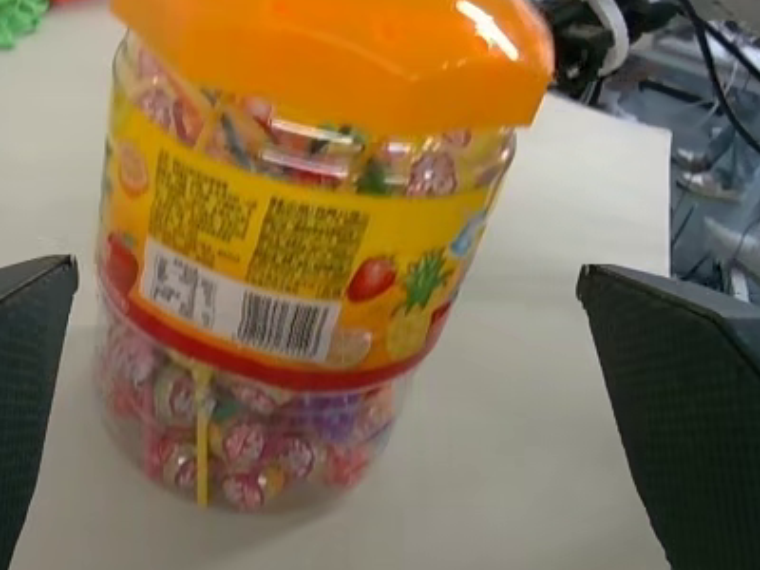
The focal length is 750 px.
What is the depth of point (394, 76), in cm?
17.1
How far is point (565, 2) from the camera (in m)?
0.446
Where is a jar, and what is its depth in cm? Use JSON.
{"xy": [329, 71], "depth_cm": 17.3}
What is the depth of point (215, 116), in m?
0.185
